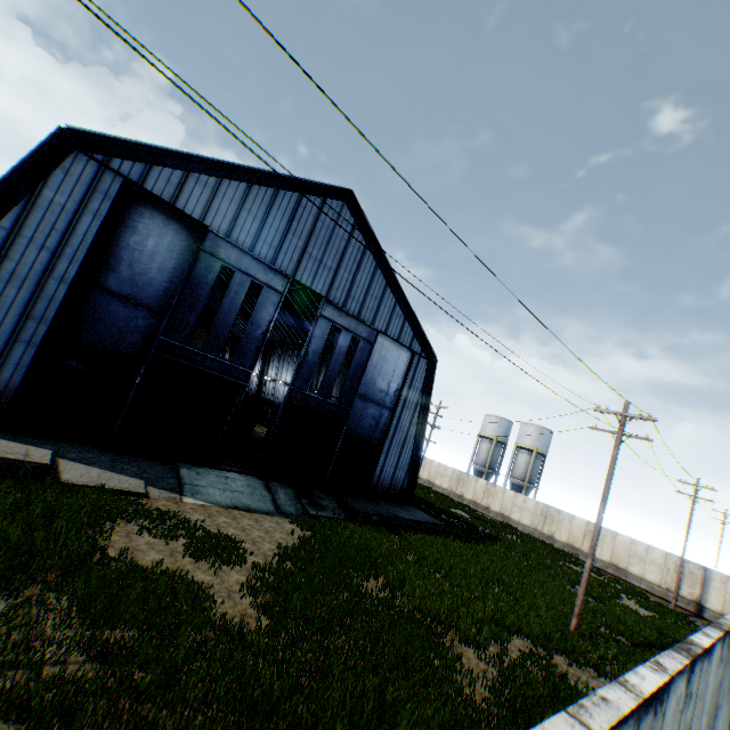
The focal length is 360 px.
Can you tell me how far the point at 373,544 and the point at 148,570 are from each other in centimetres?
981

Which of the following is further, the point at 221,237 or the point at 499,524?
the point at 499,524

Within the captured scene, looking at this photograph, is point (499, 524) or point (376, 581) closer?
point (376, 581)

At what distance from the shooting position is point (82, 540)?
28.6 ft

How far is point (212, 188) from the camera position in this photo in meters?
16.9

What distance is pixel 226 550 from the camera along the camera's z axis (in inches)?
438

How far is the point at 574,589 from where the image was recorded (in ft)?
74.9

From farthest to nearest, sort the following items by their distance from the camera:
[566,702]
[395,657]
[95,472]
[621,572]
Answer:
[621,572], [95,472], [566,702], [395,657]

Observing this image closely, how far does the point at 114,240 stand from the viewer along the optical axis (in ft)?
50.0

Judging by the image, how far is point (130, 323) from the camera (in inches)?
624

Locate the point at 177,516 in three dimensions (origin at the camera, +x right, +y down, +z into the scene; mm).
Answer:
(-6490, 5228, 12625)

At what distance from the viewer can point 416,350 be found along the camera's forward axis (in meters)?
26.5

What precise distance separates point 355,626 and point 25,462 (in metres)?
11.0

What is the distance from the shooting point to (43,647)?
6012 millimetres

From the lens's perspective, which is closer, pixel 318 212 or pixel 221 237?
pixel 221 237

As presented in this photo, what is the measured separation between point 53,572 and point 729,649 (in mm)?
14927

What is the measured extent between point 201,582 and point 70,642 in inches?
129

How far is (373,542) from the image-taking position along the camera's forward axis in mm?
16719

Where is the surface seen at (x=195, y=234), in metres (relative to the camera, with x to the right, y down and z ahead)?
(-7.94, -6.12, 17.11)

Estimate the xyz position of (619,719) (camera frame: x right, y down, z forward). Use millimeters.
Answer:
(1881, 2613, 2693)

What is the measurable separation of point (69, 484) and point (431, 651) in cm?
1250

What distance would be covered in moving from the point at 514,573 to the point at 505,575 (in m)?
1.21

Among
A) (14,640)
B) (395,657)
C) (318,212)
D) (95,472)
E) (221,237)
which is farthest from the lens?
(318,212)
